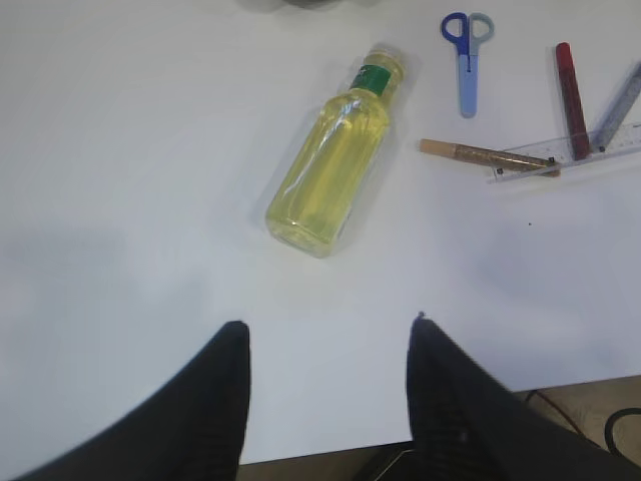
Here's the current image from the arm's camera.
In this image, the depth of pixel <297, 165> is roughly 40.4 centimetres.
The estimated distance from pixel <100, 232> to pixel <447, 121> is 33.8 centimetres.
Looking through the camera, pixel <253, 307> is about 41.9 centimetres away.
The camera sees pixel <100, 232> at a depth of 43.9 centimetres.
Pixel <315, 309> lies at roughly 41.9 centimetres from the camera.
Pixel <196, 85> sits 49.2 centimetres from the camera.
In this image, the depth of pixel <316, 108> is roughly 48.5 centimetres.
